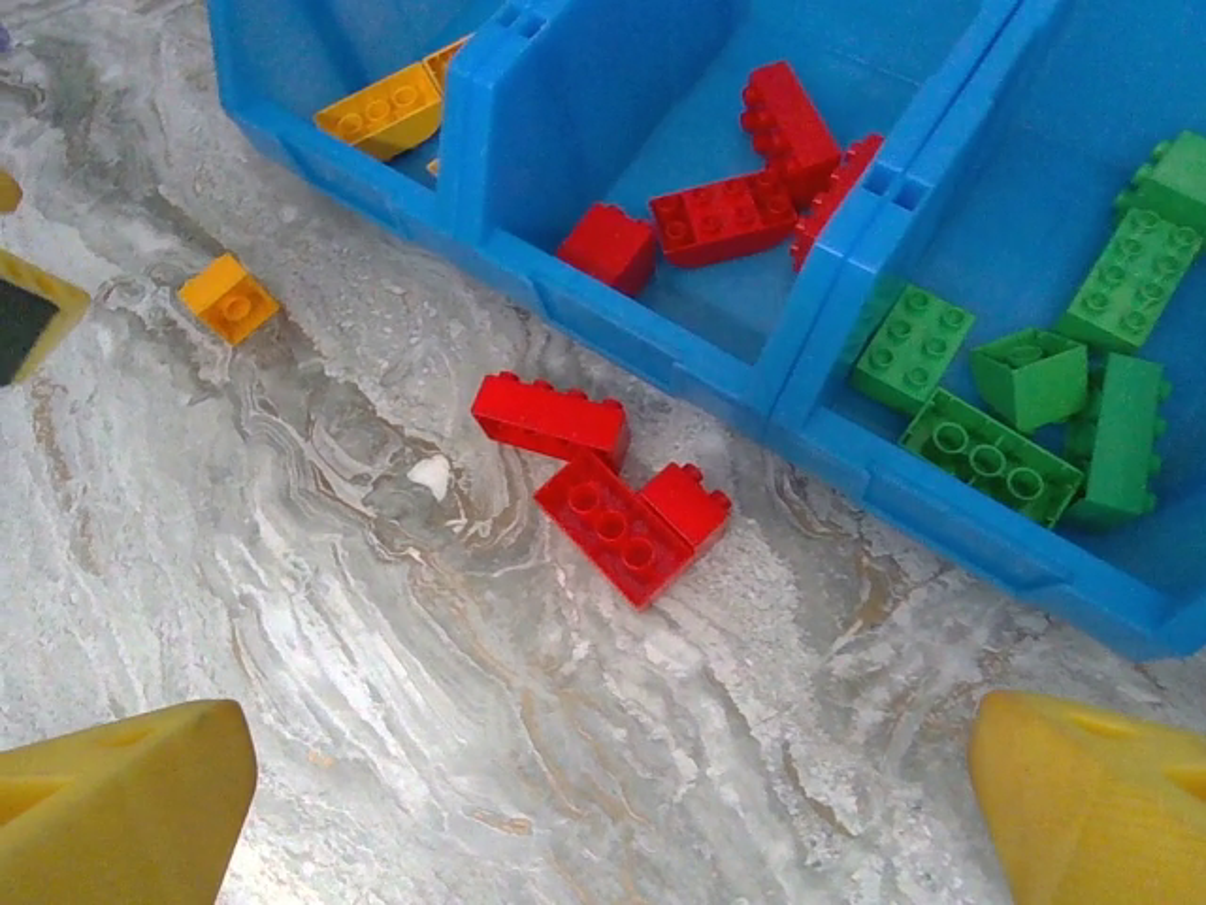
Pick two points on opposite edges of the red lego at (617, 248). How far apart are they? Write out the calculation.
Physical size ≈ 4.1 cm
Opposite edges: (576, 227), (655, 267)
Size in pixels = √((655 − 576)² + (267 − 227)²) = 89 px
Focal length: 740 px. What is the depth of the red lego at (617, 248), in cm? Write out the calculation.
Distance = focal length × physical size / size in pixels = 740 × 4.1 / 89 = 34.1 cm
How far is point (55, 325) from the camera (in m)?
0.246
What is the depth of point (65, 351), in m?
0.385
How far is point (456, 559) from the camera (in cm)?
32.3
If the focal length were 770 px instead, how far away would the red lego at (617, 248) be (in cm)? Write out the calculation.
Distance = focal length × physical size / size in pixels = 770 × 4.1 / 89 = 35.5 cm
